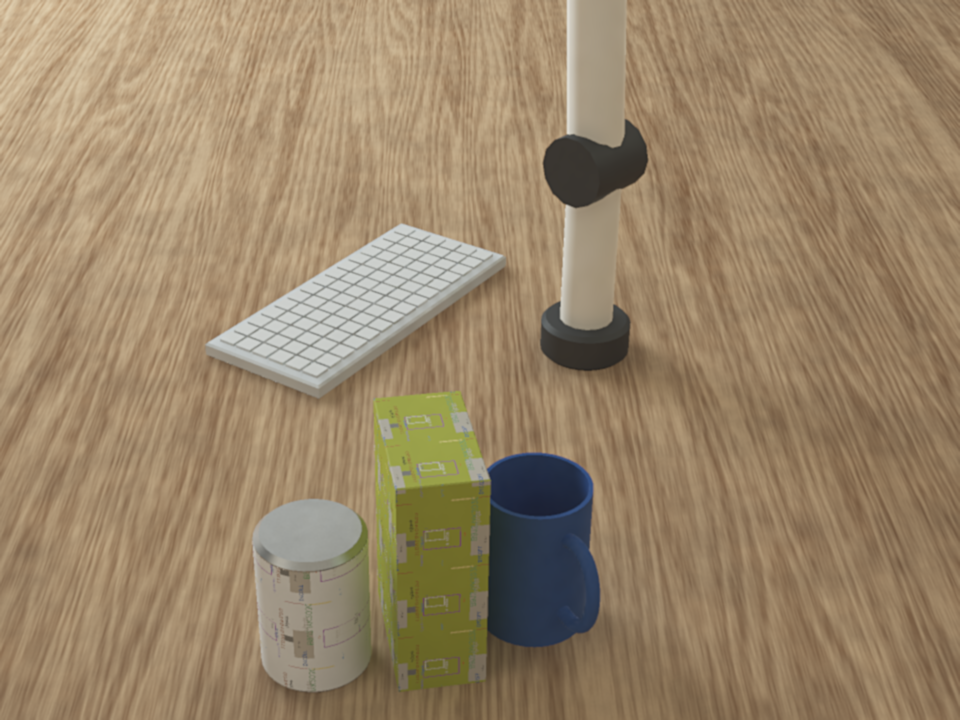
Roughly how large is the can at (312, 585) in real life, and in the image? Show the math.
Physical size ≈ 12.6 cm
Edge pixels: (308, 499), (318, 691)
Apparent size = sqrt((318 - 308)^2 + (691 - 499)^2) = 192 px
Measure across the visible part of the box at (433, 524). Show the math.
Physical size ≈ 19.5 cm
Edge pixels: (430, 393), (437, 686)
Apparent size = sqrt((437 - 430)^2 + (686 - 393)^2) = 293 px
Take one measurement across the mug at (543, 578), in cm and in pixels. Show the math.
Physical size ≈ 13.3 cm
Edge pixels: (543, 453), (543, 646)
Apparent size = 646 - 453 = 193 px
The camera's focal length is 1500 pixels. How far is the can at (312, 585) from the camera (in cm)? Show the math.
Depth = focal length * physical size / apparent size = 1500 * 12.6 / 192 = 98.4 cm
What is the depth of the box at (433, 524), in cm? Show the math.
Depth = focal length * physical size / apparent size = 1500 * 19.5 / 293 = 99.8 cm
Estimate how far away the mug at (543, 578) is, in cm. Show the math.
Depth = focal length * physical size / apparent size = 1500 * 13.3 / 193 = 103.4 cm
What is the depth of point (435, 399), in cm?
99.5
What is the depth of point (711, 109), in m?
1.89
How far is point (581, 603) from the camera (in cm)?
104.0
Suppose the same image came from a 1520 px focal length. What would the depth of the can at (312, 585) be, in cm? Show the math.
Depth = focal length * physical size / apparent size = 1520 * 12.6 / 192 = 99.8 cm
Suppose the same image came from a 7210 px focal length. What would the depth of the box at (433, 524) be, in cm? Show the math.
Depth = focal length * physical size / apparent size = 7210 * 19.5 / 293 = 479.8 cm
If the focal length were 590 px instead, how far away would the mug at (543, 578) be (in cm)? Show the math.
Depth = focal length * physical size / apparent size = 590 * 13.3 / 193 = 40.7 cm
